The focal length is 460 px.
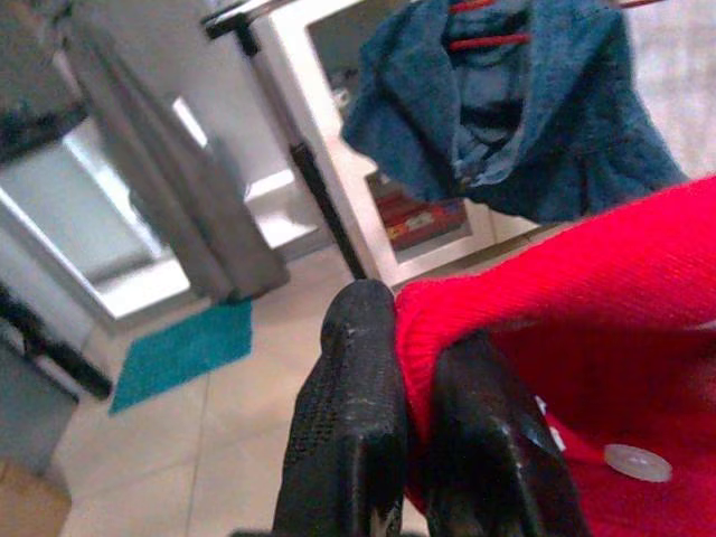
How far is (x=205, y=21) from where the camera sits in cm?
46.6

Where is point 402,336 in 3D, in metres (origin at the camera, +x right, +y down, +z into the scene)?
(0.006, 0.010, 0.069)

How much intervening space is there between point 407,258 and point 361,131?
24.98 inches

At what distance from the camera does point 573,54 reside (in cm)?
46.0

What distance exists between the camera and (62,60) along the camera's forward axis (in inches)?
40.78

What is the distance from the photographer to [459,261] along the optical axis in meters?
1.33

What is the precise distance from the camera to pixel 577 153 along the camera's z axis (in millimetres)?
569

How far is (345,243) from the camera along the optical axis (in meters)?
0.61

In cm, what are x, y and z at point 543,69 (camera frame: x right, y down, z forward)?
(18.2, -20.4, 45.5)

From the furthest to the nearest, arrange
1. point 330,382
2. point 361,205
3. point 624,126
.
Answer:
point 361,205 → point 624,126 → point 330,382

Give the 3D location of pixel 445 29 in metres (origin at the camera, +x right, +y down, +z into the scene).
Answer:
(0.101, -0.297, 0.553)

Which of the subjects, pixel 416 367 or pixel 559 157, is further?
pixel 559 157

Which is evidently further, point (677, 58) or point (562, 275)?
point (677, 58)

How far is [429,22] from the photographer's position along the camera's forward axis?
536 mm

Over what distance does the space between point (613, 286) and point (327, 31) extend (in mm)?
1006

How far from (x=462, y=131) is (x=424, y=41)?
0.12 meters

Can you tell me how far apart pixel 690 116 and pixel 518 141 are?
367 millimetres

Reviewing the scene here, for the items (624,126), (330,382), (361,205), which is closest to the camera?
(330,382)

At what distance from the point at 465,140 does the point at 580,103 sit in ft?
0.46

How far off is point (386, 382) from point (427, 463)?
16 millimetres

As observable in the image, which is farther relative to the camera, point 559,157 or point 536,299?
point 559,157

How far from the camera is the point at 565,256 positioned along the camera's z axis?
0.209ft

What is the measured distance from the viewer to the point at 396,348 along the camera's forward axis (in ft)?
0.22
